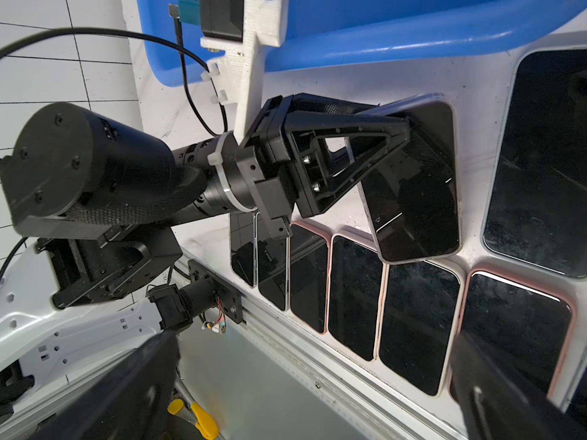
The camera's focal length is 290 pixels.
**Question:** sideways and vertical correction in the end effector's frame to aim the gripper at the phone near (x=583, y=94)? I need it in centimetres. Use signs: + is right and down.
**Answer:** 17.3, -5.5

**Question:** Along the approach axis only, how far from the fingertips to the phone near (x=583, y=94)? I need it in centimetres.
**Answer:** 13.2

